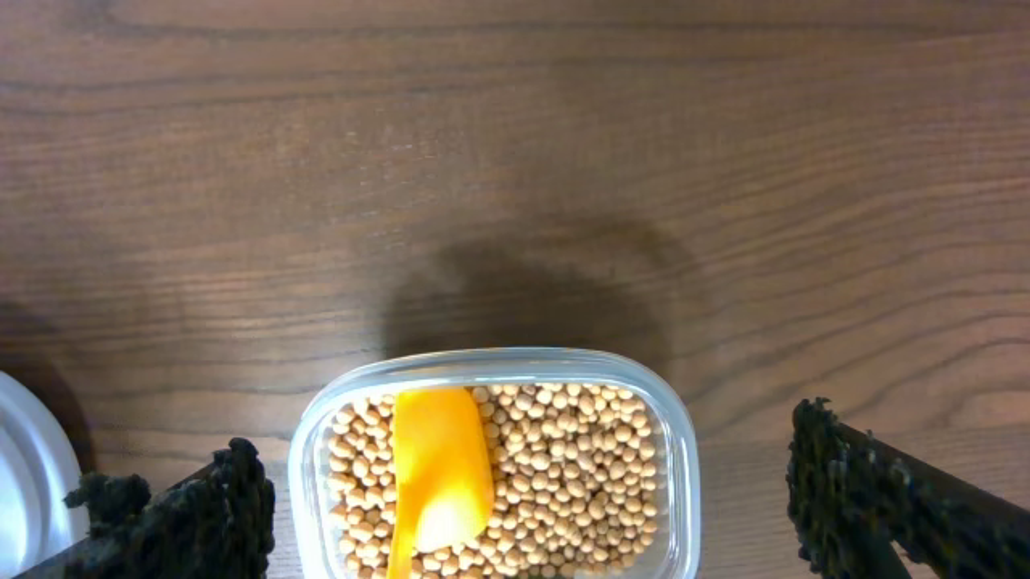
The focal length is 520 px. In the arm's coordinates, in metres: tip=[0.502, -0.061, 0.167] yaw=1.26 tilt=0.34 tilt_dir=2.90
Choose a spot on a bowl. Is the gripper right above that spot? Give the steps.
Bowl: pixel (456, 369)
Going straight down, the gripper lands at: (518, 353)
Error right in the picture ≈ -0.023 m
Error up in the picture ≈ -0.006 m
Picture right, in the arm's axes = (cos(yaw), sin(yaw)) = (cos(1.26), sin(1.26)) = (0.306, 0.952)
Picture up, in the arm's axes = (-sin(yaw), cos(yaw)) = (-0.952, 0.306)
Move = error right × picture right + error up × picture up = -0.023 × (0.306, 0.952) + (-0.006) × (-0.952, 0.306) = (-0.001, -0.024) m
New position = tip + move = (0.502, -0.061) + (-0.001, -0.024) = (0.501, -0.085) m
Distance to move = √((-0.001)² + (-0.024)²) = 0.024 m
Lined up (within 0.02 m)? 0.024 ≥ 0.02, so no
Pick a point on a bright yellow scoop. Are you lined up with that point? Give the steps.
Bright yellow scoop: pixel (441, 460)
Going straight down, the gripper lands at: (518, 353)
Error right in the picture ≈ -0.027 m
Error up in the picture ≈ -0.039 m
Picture right, in the arm's axes = (cos(yaw), sin(yaw)) = (cos(1.26), sin(1.26)) = (0.306, 0.952)
Picture up, in the arm's axes = (-sin(yaw), cos(yaw)) = (-0.952, 0.306)
Move = error right × picture right + error up × picture up = -0.027 × (0.306, 0.952) + (-0.039) × (-0.952, 0.306) = (0.029, -0.038) m
New position = tip + move = (0.502, -0.061) + (0.029, -0.038) = (0.531, -0.099) m
Distance to move = √(0.029² + (-0.038)²) = 0.048 m
Lined up (within 0.02 m)? 0.048 ≥ 0.02, so no
